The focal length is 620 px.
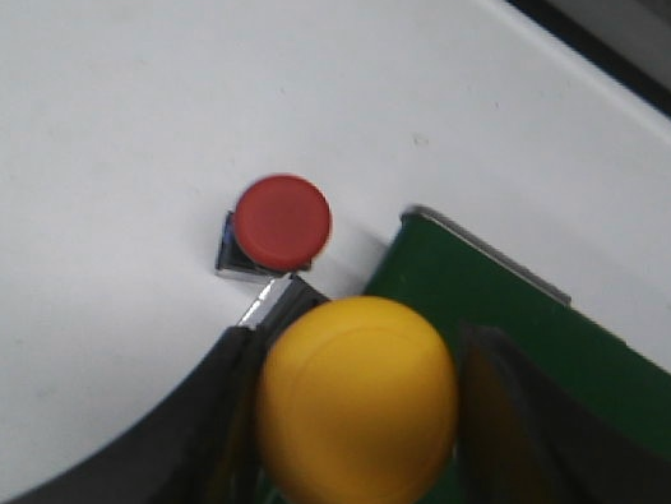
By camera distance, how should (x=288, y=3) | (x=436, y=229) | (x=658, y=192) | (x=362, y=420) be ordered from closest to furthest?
(x=362, y=420) < (x=436, y=229) < (x=288, y=3) < (x=658, y=192)

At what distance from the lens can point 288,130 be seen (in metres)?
0.327

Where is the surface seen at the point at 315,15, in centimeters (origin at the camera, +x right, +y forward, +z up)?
(-1.1, 34.5, 13.1)

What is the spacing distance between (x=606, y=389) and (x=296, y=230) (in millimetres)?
147

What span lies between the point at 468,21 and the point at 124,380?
274 millimetres

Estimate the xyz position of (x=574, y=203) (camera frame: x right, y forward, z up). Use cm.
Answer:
(14.0, 36.2, 2.8)

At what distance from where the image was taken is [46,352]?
278 millimetres

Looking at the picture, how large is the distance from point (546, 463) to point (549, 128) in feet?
1.062

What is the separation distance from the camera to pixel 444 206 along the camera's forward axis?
0.341m

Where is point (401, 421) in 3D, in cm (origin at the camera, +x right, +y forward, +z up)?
(1.1, 10.6, -2.8)

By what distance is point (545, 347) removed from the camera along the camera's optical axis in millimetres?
261

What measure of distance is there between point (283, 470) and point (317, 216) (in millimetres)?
146

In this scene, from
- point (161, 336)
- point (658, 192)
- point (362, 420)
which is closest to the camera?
point (362, 420)

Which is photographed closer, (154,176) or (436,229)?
(436,229)

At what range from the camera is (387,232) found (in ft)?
1.080

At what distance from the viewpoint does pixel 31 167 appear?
0.291 m

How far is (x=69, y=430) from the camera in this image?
27.4cm

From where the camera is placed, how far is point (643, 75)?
0.379m

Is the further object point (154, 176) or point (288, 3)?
point (288, 3)

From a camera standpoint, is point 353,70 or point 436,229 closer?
point 436,229

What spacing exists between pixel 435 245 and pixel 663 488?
0.625 feet

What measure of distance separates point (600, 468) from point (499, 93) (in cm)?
32.1

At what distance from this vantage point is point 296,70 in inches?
13.19
